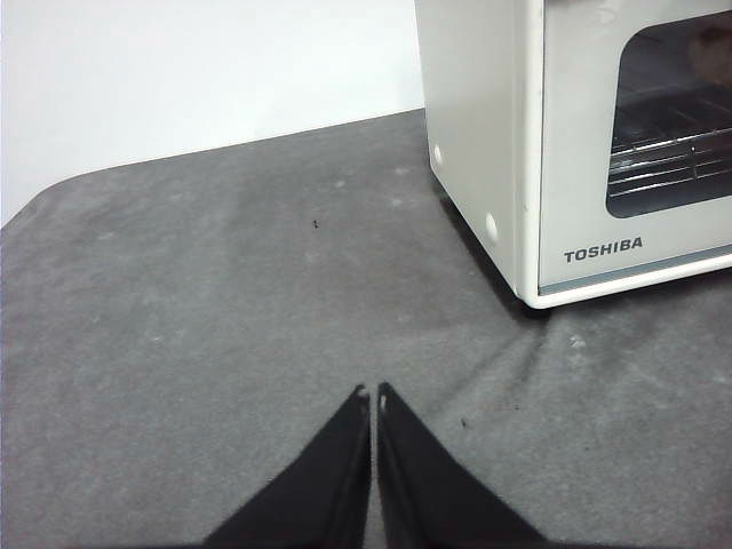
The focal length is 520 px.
Question: How far would I have to move to get from the table seen at x=228, y=297 to the spot at pixel x=499, y=411 in a straight line? Reply in plain English.
Answer: Looks like 0.217m.

Question: I want to know how far the spot at pixel x=554, y=101 is from the camera. Reply in plain English.
Answer: Its depth is about 0.218m.

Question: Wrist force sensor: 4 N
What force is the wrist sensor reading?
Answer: 4 N

Question: Which one is more in the foreground, the table seen at x=228, y=297 or the spot at pixel x=133, y=208? Reply in plain English.
Answer: That would be the table seen at x=228, y=297.

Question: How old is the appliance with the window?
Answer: Can't tell from the photo.

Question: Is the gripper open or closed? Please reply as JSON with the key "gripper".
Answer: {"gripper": "closed"}

Question: At what distance from the camera does the spot at pixel x=499, y=411 appear? Reply in plain English.
Answer: Around 0.260m.

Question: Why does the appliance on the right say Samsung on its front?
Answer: It says Toshiba, not Samsung.

